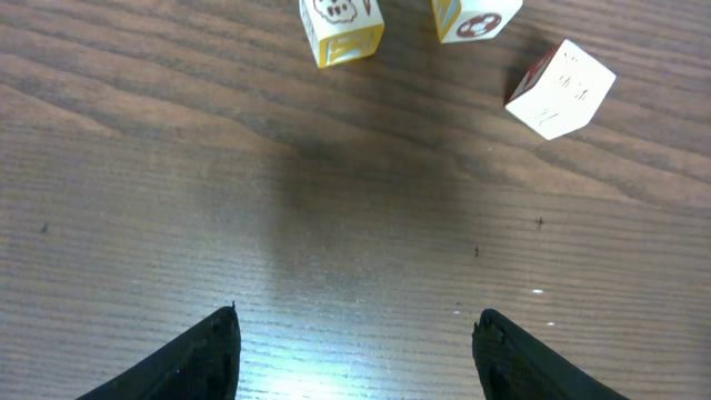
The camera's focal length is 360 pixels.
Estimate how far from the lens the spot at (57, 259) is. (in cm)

15.9

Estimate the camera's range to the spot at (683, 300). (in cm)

19.3

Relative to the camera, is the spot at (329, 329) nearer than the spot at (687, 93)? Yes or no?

Yes.

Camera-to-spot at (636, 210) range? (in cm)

19.4

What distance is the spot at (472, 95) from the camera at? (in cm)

18.9

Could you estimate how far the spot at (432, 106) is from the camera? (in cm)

18.6

